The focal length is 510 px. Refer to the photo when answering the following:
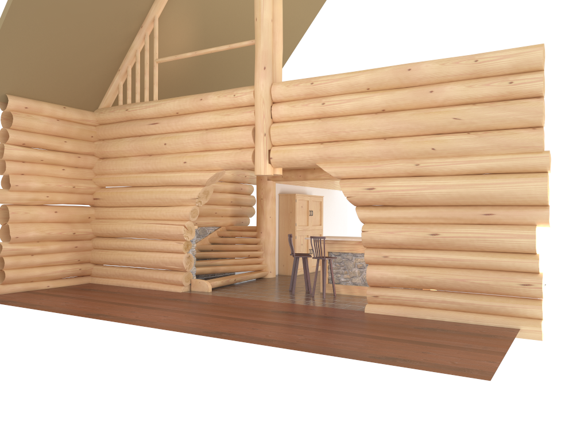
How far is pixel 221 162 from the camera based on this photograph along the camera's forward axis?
36.2 ft

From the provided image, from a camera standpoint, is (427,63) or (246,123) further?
(246,123)

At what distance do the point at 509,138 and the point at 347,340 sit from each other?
4151 millimetres

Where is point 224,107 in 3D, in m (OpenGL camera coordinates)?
(-1.53, 2.48, -11.14)

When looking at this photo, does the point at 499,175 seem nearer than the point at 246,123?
Yes

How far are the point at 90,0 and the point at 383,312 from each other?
899 centimetres

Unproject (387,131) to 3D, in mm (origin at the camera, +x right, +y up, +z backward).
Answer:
(1697, 1614, -9207)

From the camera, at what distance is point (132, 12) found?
1194cm

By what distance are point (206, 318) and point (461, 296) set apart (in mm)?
4327

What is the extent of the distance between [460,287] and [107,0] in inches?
377

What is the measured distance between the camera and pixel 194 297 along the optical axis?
35.6 feet

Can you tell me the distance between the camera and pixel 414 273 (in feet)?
29.2

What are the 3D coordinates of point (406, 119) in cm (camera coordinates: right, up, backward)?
(198, 178, -899)

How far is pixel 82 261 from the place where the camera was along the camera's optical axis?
42.4 feet

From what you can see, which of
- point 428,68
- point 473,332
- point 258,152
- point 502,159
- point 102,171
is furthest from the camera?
point 102,171

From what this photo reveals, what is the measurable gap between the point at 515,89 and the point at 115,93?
9.51 meters

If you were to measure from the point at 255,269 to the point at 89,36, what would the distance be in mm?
7054

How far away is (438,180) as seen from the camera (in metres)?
8.74

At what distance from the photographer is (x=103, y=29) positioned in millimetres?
11713

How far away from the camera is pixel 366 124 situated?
9358mm

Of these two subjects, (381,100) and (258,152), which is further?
(258,152)

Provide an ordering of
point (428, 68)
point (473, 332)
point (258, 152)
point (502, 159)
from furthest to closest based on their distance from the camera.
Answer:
point (258, 152)
point (428, 68)
point (502, 159)
point (473, 332)

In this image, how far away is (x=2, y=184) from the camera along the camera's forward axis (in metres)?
11.4
